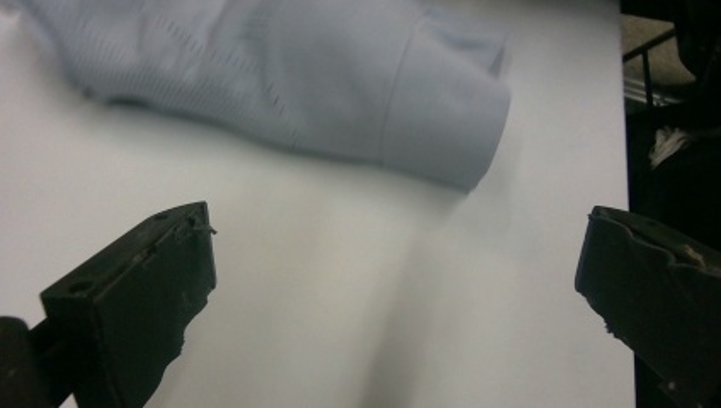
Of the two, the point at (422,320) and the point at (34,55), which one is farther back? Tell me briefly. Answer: The point at (34,55), by depth.
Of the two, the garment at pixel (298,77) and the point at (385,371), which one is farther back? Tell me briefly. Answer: The garment at pixel (298,77), by depth.
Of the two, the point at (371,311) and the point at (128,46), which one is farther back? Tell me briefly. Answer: The point at (128,46), by depth.
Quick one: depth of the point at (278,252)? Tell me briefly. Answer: Looks like 19.2 cm.
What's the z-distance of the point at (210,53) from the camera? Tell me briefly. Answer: Maybe 20.3 cm.
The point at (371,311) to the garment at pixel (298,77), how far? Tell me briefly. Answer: Around 12.5 cm.
